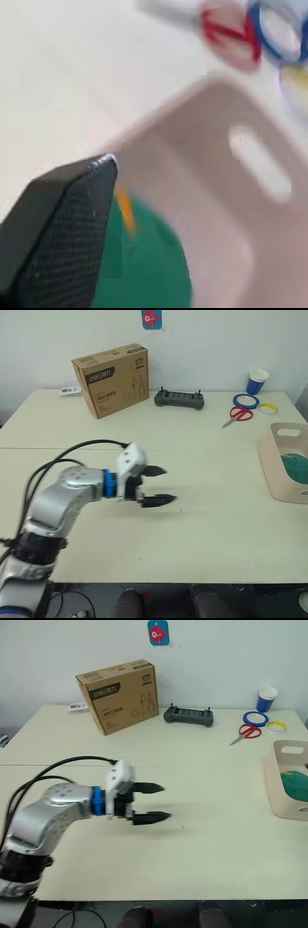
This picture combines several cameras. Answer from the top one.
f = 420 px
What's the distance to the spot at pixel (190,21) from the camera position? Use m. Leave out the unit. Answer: 0.45
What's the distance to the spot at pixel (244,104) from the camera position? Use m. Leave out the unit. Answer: 0.29
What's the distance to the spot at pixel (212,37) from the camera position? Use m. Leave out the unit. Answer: 0.46
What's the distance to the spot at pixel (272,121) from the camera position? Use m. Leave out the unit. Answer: 0.28
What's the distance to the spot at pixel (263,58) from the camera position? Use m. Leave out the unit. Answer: 0.51
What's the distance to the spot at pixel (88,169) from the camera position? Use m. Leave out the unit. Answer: 0.09
